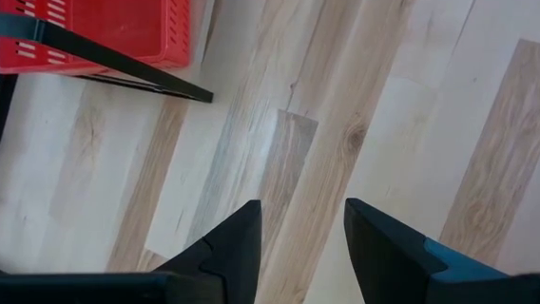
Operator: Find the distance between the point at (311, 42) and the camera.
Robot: roughly 291 mm
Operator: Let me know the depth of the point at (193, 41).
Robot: roughly 270 mm
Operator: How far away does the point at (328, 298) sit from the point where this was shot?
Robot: roughly 281 mm
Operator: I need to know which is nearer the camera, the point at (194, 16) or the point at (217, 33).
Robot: the point at (194, 16)
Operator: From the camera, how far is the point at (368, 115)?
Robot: roughly 277 mm
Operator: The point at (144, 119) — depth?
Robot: roughly 331 mm
